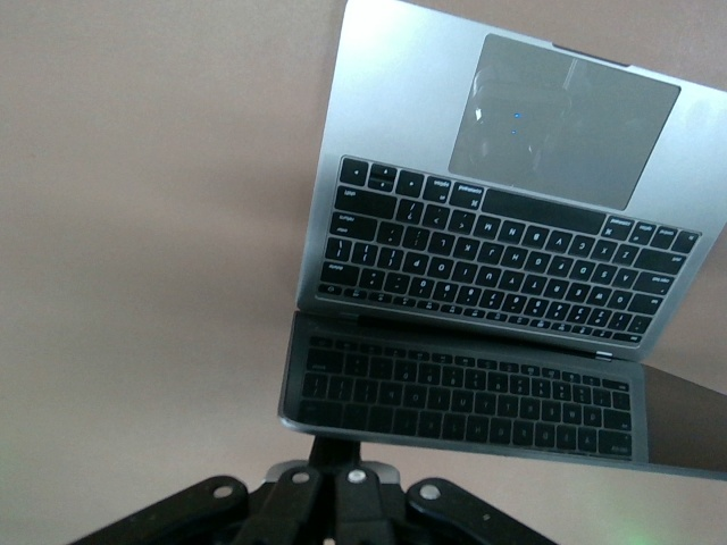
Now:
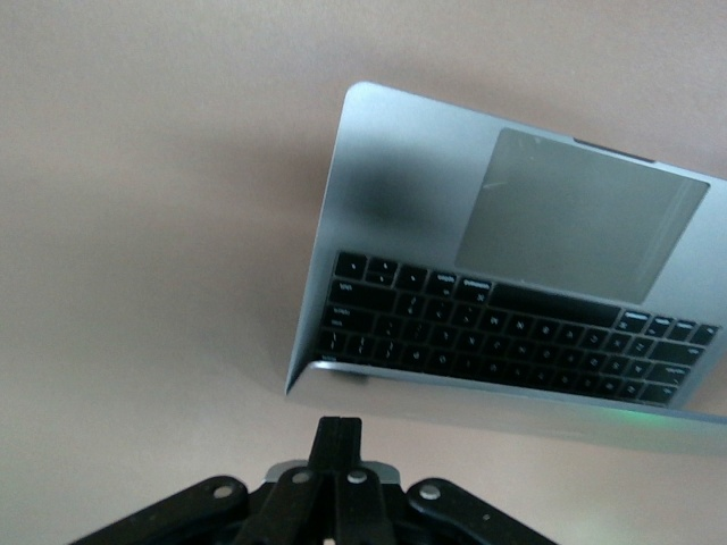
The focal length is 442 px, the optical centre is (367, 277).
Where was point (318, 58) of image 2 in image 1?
out of view
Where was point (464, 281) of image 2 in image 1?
[458, 186]
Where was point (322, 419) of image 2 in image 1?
on the gripper
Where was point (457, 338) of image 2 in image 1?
[454, 245]
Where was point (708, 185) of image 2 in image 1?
[679, 88]
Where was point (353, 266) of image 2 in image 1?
[356, 172]
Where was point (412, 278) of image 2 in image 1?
[411, 184]
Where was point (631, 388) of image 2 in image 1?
[619, 299]
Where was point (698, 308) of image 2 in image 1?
[678, 213]
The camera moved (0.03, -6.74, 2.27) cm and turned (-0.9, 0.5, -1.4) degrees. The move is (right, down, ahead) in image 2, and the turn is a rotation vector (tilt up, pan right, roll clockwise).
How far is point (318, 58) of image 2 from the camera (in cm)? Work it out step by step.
Same point in image 1: out of view, so can't triangulate
Depth by eye ≈ 22.0 cm
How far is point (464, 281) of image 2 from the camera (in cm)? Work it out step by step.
Same point in image 1: (458, 186)
Lens distortion: small
Without the rotation = (458, 186) rotated by (0.9, -0.5, 1.4) degrees = (457, 181)
Disparity in y = 181 - 281 = -100 px
Pixels from centre = 181 - 277 = -96 px
Depth = (focal length * move down - pixels from centre * move ahead) / disparity = (442 * (-6.74) - (-96) * 2.27) / (-100) = (-2979.08 - (-217.92)) / (-100) = -2761.16 / (-100) = 27.6 cm
